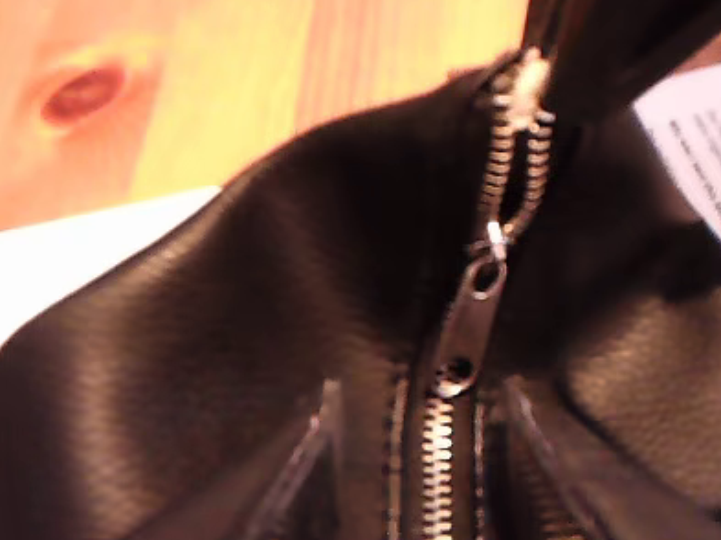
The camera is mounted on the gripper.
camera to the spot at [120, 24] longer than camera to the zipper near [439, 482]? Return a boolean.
true
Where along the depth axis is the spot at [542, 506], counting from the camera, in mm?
104 mm
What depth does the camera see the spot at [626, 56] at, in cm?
10.5 cm
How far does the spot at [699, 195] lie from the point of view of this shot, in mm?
250 mm
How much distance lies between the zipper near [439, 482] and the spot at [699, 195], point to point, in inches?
6.3 in
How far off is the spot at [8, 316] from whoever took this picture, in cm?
24.9 cm
